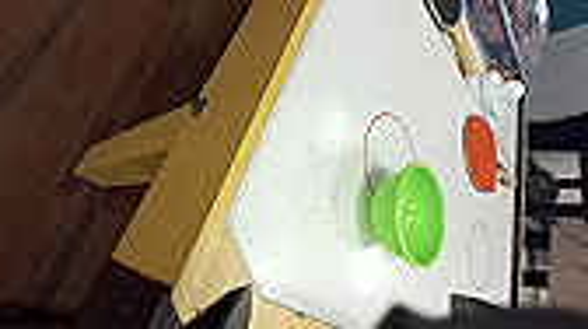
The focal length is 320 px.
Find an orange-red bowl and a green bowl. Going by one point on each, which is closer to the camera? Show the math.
Orange-red bowl: pixel (477, 152), depth ≈ 60.5 cm
Green bowl: pixel (411, 211), depth ≈ 37.8 cm
Compare the depths: 37.8 < 60.5
Answer: green bowl
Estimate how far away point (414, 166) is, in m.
0.335
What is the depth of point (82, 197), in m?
0.842
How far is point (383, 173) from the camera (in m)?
0.389
